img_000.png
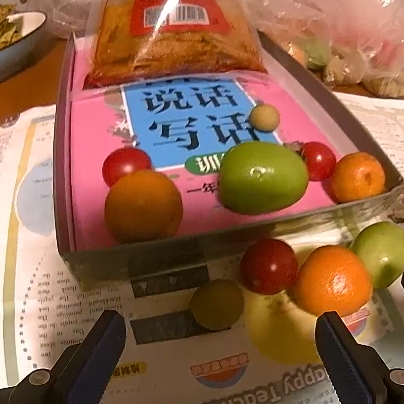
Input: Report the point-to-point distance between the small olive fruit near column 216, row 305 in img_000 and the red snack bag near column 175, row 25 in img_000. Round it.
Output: 0.24 m.
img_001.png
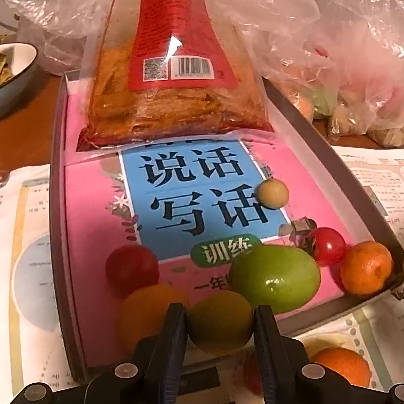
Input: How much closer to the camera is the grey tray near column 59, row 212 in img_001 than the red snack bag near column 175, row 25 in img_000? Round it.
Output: 0.05 m.
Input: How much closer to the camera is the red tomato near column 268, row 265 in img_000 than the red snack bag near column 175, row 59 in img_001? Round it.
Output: 0.06 m.
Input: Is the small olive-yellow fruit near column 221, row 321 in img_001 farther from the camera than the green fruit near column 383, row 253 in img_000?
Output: No.
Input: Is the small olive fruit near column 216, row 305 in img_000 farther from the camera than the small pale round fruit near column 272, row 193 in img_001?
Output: No.
